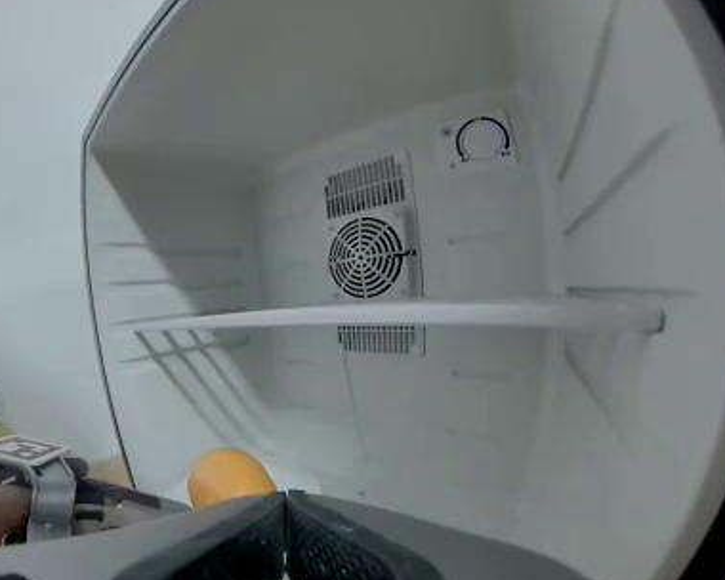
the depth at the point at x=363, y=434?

Approximately 29.6cm

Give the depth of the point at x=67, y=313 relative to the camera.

Approximately 33.9cm

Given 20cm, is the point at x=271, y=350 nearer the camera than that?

No

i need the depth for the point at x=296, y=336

Approximately 34.0cm

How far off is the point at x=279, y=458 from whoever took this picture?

Approximately 32.8cm

